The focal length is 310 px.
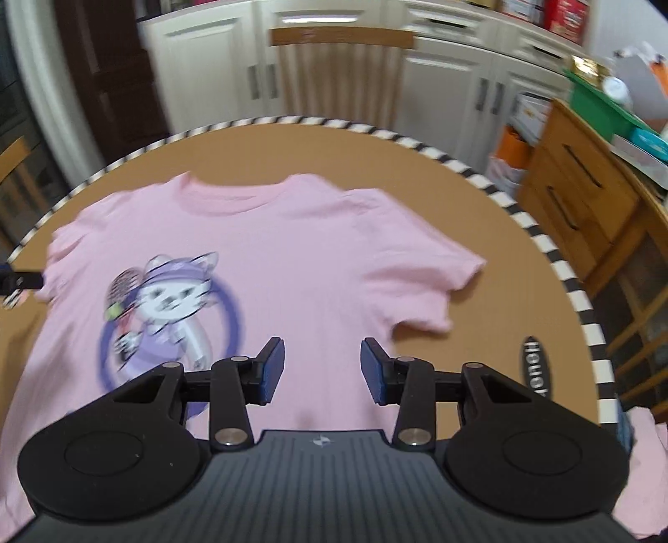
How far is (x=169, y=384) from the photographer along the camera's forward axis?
0.243 feet

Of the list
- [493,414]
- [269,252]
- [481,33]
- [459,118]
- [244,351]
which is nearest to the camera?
[493,414]

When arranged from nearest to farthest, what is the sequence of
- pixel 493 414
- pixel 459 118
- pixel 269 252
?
pixel 493 414 → pixel 269 252 → pixel 459 118

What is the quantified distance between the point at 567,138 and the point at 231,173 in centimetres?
81.0

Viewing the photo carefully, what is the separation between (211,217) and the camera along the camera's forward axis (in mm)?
348

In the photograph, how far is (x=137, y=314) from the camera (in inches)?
10.65

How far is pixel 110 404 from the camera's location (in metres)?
0.060

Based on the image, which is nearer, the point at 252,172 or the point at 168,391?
the point at 168,391

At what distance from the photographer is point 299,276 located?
0.955 feet

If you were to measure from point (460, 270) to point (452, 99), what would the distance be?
1028mm

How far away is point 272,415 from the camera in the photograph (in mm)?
216

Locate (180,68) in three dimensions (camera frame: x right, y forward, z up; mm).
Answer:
(-566, 948, 831)

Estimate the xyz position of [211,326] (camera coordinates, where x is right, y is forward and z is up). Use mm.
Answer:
(-98, 262, -42)

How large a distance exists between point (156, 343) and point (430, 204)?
334 millimetres

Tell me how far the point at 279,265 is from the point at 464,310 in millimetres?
179

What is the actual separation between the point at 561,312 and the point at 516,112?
97.4 cm

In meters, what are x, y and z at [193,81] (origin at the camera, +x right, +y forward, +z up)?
(-0.521, 0.996, 0.785)

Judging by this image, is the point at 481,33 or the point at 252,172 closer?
the point at 252,172

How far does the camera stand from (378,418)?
0.212 m

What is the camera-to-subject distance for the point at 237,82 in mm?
1005

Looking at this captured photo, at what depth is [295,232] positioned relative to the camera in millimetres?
325

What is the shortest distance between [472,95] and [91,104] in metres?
2.132

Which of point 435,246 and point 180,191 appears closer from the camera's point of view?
point 435,246
